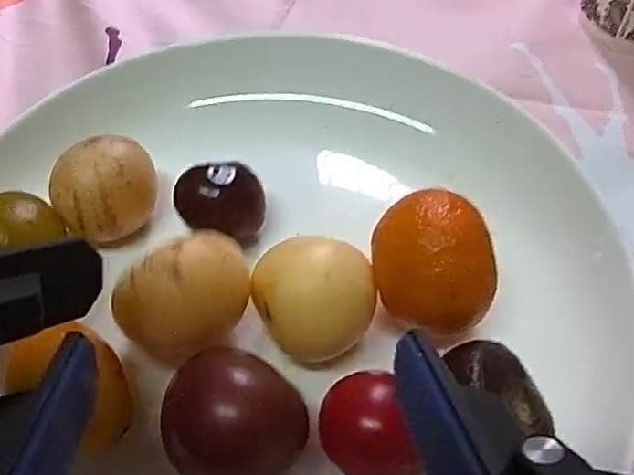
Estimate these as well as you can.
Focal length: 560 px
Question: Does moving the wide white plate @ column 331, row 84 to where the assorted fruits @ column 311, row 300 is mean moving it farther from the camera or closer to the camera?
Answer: closer

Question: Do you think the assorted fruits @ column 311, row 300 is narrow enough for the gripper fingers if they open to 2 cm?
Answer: no

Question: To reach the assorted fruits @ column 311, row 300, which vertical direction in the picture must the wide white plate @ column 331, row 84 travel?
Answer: down

